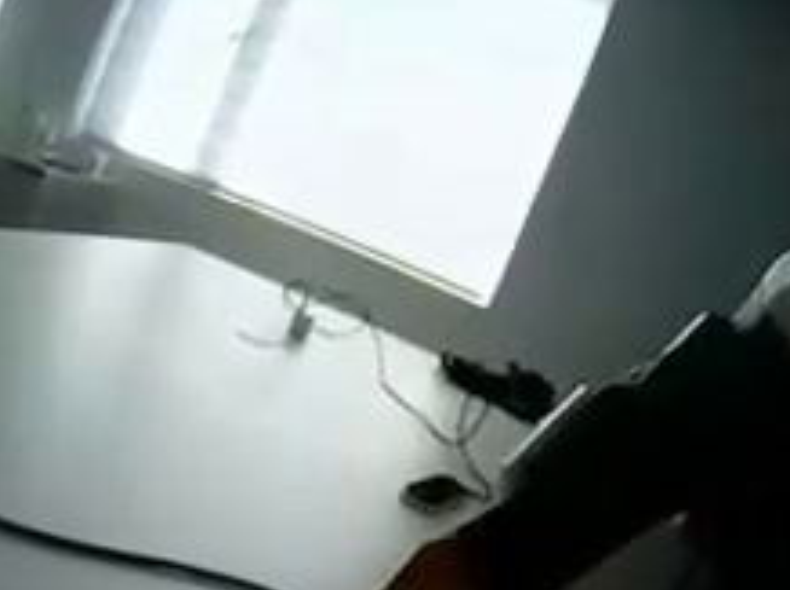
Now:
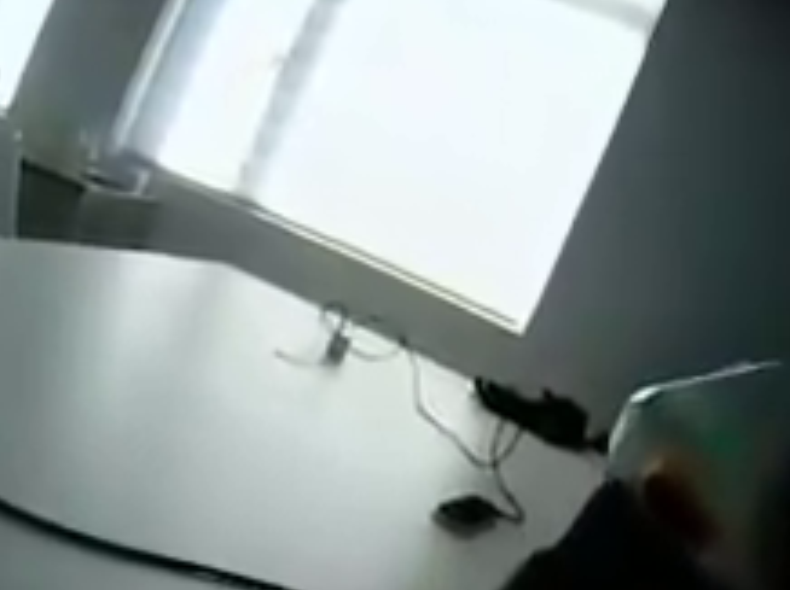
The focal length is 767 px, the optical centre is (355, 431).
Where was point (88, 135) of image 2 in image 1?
[46, 119]
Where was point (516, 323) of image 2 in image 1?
[481, 296]
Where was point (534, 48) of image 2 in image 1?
[494, 21]
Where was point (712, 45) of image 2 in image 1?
[675, 12]
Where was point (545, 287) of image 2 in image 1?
[509, 258]
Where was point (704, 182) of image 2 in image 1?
[668, 152]
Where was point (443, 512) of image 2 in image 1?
[412, 493]
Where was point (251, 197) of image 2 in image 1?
[211, 177]
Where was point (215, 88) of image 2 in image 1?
[173, 68]
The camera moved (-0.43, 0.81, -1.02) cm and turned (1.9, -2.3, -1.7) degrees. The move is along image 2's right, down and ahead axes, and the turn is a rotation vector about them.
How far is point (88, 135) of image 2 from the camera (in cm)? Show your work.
Same point in image 1: (46, 119)
Lens distortion: too large to triangulate
Depth ≈ 280.6 cm
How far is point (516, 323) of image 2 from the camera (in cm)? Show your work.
Same point in image 1: (481, 296)
Lens distortion: small
With the camera's turn undone = (481, 296) rotated by (-1.9, 2.3, 1.7) degrees = (516, 325)
Shift in y = 325 − 323 = 2 px, too small to triangulate
Depth ≈ 227.2 cm
